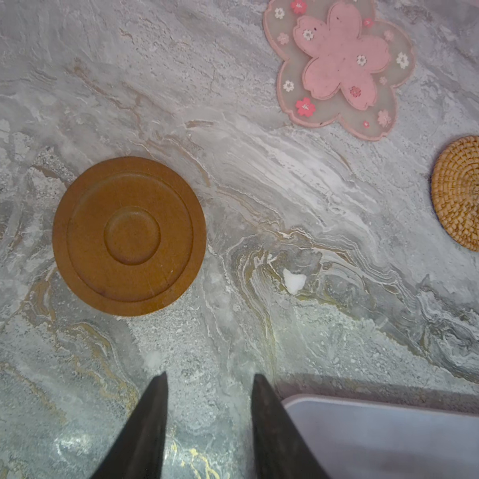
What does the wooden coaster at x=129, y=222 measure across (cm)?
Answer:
I'd say 10.9 centimetres.
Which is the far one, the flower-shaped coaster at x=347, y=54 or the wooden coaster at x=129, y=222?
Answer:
That would be the flower-shaped coaster.
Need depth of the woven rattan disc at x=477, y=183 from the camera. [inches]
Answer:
I'd estimate 10.3 inches.
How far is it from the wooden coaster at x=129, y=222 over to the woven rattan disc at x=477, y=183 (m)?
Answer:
Straight line: 0.329 metres.
